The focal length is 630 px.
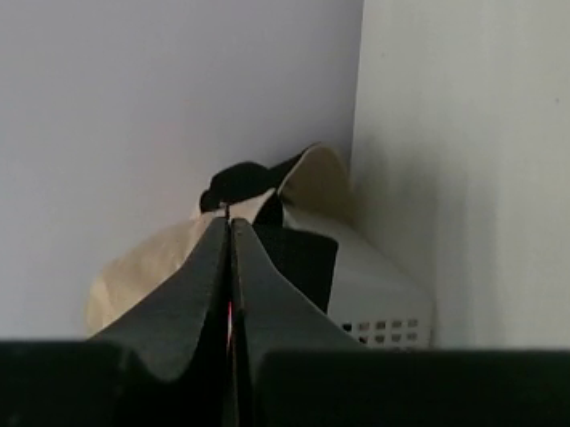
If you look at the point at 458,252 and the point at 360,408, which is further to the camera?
the point at 458,252

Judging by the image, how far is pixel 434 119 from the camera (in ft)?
1.641

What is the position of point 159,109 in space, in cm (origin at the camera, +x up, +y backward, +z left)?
(12.8, -75.5, 15.6)

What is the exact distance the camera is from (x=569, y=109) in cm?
32.6

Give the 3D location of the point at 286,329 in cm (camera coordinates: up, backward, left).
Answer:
(-1.5, -8.4, 0.0)

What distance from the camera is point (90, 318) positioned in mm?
523

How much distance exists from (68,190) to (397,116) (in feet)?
1.356

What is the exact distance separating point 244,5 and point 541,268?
0.525m

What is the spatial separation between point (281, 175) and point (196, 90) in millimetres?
215

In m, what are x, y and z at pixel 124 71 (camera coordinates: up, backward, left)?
(0.174, -0.738, 0.198)

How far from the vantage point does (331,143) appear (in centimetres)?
80.1

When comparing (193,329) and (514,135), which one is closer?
(193,329)

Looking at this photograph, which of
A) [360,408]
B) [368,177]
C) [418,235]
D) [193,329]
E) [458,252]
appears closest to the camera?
[360,408]

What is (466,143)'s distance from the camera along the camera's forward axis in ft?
1.457

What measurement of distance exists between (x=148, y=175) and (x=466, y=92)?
442 mm

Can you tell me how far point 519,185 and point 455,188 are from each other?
0.087 metres

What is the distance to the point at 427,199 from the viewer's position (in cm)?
51.0

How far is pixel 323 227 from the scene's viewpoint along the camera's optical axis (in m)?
0.623

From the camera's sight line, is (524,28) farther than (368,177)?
No

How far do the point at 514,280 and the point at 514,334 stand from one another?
3.1cm

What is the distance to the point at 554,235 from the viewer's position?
33.9 cm

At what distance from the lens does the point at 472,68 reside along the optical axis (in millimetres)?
435

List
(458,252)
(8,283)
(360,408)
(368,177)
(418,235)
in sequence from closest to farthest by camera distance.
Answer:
(360,408)
(458,252)
(418,235)
(368,177)
(8,283)
